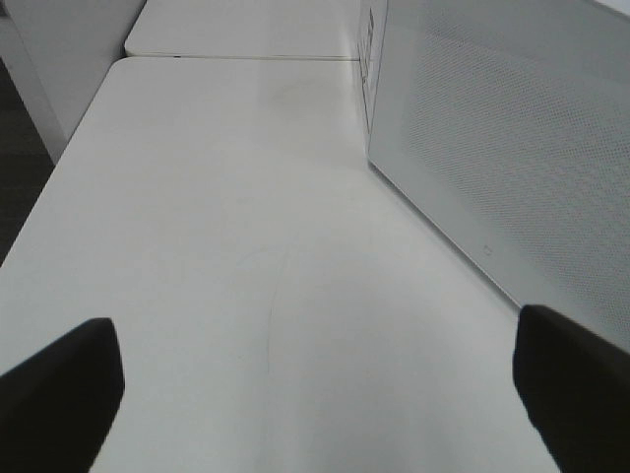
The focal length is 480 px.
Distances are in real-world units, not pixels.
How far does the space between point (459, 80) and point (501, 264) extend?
0.530 feet

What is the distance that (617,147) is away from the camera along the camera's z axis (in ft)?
0.96

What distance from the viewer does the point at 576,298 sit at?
36.2cm

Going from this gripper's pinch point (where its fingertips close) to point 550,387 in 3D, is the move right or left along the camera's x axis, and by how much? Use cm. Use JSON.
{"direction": "right", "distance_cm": 5.1}

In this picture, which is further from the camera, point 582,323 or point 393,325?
point 393,325

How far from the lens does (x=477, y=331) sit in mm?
412

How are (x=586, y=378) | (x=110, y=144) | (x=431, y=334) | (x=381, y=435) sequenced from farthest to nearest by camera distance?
(x=110, y=144), (x=431, y=334), (x=381, y=435), (x=586, y=378)

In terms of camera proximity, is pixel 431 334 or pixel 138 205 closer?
pixel 431 334

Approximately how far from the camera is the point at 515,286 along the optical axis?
1.379 ft

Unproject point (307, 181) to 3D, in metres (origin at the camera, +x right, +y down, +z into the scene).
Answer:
(-0.006, -0.037, 0.535)

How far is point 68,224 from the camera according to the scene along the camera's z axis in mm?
488

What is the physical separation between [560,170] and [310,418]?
0.816 feet

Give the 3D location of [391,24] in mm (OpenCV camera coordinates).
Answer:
(69, -168, 430)

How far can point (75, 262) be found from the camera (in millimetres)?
455

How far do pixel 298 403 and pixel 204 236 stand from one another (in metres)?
0.19

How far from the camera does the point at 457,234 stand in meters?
0.46

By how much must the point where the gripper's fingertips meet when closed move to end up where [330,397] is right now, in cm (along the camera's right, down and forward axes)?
(1.3, 10.7, 25.0)

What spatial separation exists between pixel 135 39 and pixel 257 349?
0.55m

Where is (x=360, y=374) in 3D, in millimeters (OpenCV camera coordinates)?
(37, 126, 384)

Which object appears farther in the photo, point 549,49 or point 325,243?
point 325,243

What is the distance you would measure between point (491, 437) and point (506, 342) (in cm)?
8.2

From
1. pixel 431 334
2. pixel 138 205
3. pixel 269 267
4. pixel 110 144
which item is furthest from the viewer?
pixel 110 144

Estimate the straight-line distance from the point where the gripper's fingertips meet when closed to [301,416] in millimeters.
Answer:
268

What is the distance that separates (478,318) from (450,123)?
6.63 inches

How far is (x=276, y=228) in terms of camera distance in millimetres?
489

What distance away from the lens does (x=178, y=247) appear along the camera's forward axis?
1.539 feet

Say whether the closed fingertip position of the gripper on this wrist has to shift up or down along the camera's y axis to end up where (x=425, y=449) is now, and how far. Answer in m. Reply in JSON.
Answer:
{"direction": "down", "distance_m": 0.134}
